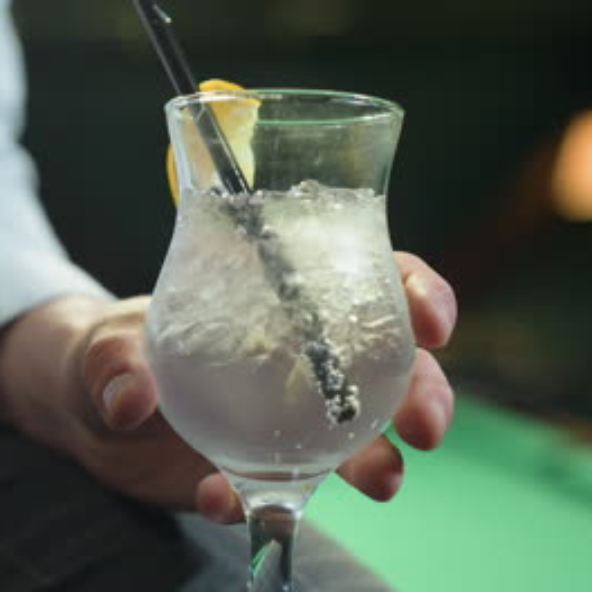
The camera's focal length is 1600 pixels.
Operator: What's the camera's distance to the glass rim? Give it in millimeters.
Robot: roughly 505 millimetres
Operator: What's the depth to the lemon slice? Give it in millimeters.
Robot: roughly 506 millimetres
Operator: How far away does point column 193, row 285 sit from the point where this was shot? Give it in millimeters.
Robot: roughly 499 millimetres
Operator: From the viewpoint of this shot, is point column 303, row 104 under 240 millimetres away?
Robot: no
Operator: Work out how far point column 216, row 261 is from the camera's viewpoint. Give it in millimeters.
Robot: roughly 496 millimetres
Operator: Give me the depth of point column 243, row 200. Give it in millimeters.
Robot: roughly 496 millimetres
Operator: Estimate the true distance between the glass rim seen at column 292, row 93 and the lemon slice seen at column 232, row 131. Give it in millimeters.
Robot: roughly 22 millimetres
